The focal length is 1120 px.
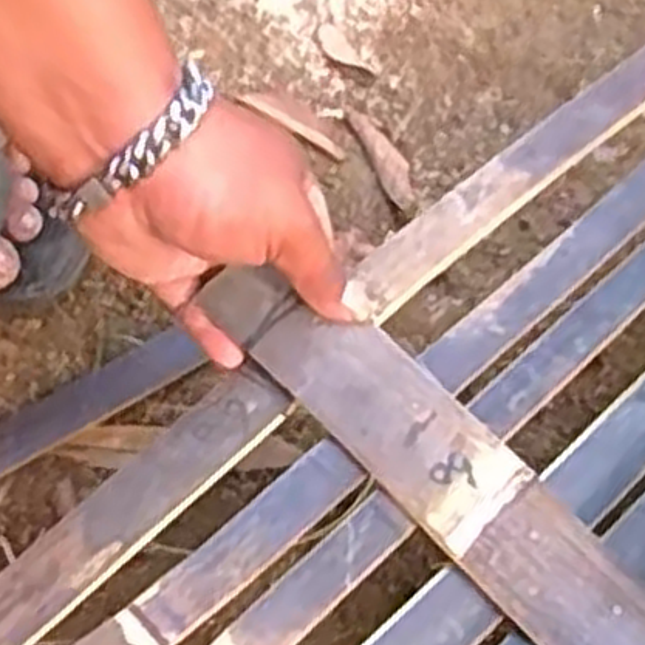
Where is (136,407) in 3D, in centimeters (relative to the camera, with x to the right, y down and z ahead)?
(-9.7, 4.5, 58.2)

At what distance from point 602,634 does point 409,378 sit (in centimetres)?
12.5

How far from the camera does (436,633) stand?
41.7 centimetres

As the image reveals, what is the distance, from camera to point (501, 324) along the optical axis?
49.4cm

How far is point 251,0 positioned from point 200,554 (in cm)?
41.3

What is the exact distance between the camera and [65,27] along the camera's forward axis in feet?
1.218

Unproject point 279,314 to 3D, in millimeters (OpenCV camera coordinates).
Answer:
(-18, -3, 461)

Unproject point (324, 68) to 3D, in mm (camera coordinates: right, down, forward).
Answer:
(0, -150, 693)

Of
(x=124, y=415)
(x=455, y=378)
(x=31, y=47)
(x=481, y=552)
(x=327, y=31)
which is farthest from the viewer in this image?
(x=327, y=31)

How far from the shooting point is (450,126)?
675 mm

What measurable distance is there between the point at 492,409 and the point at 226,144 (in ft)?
0.519

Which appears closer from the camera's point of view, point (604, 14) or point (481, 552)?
point (481, 552)

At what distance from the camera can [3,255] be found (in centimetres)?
59.4

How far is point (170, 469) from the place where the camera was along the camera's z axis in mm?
430

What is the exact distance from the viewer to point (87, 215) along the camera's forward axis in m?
0.413

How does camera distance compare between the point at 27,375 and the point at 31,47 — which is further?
the point at 27,375

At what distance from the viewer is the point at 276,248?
0.424 m

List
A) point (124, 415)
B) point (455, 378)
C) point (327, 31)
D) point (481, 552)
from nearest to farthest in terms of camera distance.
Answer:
point (481, 552) → point (455, 378) → point (124, 415) → point (327, 31)

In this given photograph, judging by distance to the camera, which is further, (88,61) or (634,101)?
(634,101)

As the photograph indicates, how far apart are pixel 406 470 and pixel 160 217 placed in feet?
0.444

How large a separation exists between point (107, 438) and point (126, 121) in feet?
0.745

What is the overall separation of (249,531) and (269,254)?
0.105 metres

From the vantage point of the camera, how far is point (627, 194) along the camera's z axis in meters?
0.546
